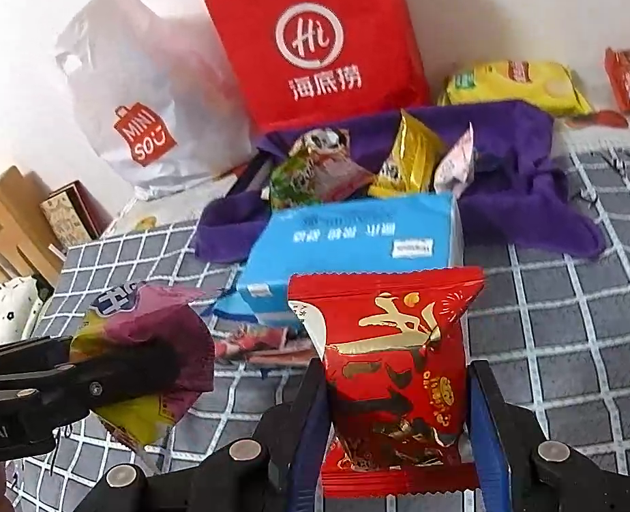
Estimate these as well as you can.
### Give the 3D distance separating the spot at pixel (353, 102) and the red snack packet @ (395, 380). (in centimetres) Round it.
approx. 46 centimetres

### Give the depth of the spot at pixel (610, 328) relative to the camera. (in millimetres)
approx. 221 millimetres

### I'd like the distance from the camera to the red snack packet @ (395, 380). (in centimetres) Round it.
approx. 10 centimetres

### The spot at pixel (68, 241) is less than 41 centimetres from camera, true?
no

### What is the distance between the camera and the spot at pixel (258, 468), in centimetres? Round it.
approx. 8 centimetres

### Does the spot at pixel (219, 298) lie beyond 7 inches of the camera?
yes

